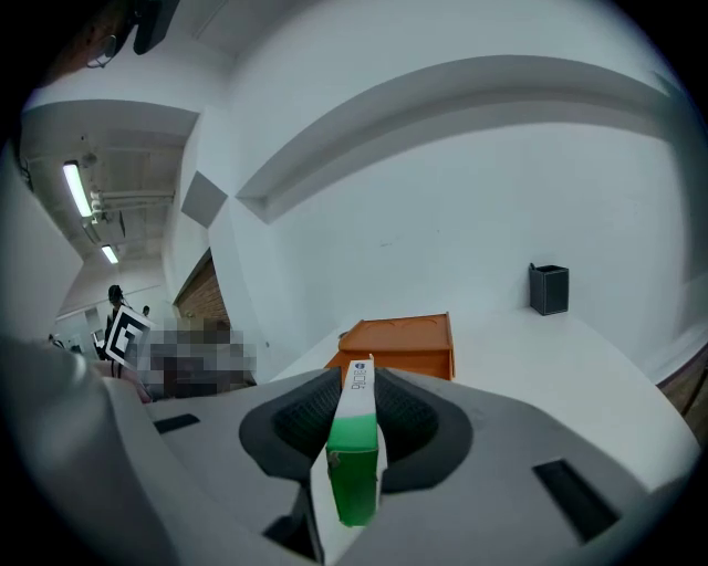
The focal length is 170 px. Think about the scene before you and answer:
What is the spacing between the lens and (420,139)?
0.431m

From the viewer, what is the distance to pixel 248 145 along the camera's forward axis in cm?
56.2

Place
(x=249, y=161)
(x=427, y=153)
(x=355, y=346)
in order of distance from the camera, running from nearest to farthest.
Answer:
(x=355, y=346)
(x=427, y=153)
(x=249, y=161)

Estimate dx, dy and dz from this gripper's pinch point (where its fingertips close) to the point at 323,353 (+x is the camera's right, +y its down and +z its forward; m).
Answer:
(-0.102, 0.176, 0.422)

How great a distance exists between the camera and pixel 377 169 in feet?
1.706

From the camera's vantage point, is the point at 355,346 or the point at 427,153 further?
the point at 427,153

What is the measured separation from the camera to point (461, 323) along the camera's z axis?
463 mm

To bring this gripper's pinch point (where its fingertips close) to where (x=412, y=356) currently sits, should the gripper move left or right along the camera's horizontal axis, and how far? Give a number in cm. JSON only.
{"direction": "right", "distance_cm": 12.4}

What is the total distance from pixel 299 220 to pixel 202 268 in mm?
1630

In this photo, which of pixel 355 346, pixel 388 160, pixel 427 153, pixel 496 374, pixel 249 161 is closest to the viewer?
pixel 496 374

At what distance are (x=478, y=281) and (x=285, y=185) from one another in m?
0.907

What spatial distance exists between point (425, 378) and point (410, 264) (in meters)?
0.503

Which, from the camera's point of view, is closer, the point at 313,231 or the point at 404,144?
the point at 404,144

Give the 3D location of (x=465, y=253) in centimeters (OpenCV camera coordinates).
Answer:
(34.2, -9.7, 46.7)

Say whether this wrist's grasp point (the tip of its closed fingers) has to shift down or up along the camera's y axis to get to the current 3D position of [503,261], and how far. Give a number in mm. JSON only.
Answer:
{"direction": "up", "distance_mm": 125}

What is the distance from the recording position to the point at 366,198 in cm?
56.4

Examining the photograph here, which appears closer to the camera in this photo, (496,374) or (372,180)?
(496,374)

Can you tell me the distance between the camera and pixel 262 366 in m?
0.828

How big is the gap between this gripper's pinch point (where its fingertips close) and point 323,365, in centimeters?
40.3

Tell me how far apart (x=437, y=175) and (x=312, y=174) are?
1.648 feet

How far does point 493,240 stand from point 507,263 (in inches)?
3.33

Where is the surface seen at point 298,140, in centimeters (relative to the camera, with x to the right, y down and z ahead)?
(-21.0, -52.2, 47.8)

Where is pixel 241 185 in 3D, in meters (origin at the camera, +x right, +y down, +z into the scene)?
(-0.536, -0.467, 0.625)

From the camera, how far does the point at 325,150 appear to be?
578 millimetres

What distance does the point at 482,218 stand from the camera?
1.372ft

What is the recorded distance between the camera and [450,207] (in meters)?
0.453

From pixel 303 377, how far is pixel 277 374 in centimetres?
86.3
